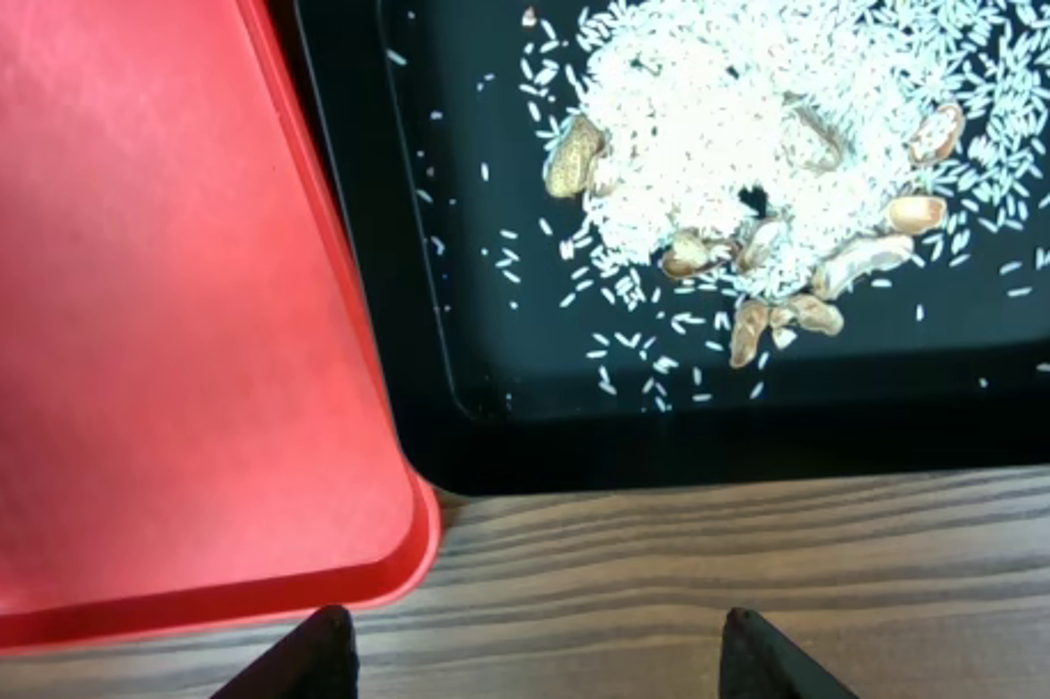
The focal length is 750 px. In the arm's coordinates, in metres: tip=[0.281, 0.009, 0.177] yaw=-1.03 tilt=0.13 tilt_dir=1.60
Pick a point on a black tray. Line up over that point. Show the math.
Black tray: at (876, 404)
Where the gripper would land: (598, 286)
Error right in the picture ≈ 0.100 m
Error up in the picture ≈ -0.039 m
Picture right, in the arm's axes = (cos(yaw), sin(yaw)) = (cos(-1.03), sin(-1.03)) = (0.515, -0.857)
Picture up, in the arm's axes = (-sin(yaw), cos(yaw)) = (0.857, 0.515)
Move = error right * picture right + error up * picture up = 0.100 * (0.515, -0.857) + (-0.039) * (0.857, 0.515) = (0.018, -0.106) m
Goal = tip + move = (0.281, 0.009) + (0.018, -0.106) = (0.299, -0.097) m
Distance to move = sqrt(0.018^2 + (-0.106)^2) = 0.108 m
Lined up already (within 0.02 m)? 0.108 >= 0.02, so no
